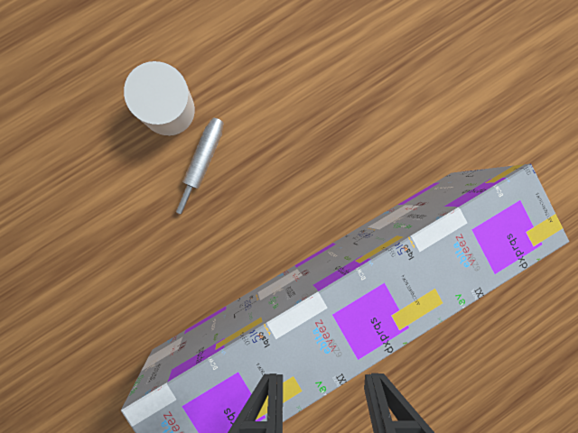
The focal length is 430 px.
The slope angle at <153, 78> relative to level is 0 deg.
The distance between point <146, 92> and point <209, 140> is 4.5 cm.
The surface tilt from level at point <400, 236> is 89 deg.
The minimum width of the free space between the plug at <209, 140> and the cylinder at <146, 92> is 0.9 cm.
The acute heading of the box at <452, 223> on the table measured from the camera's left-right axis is 30 deg.
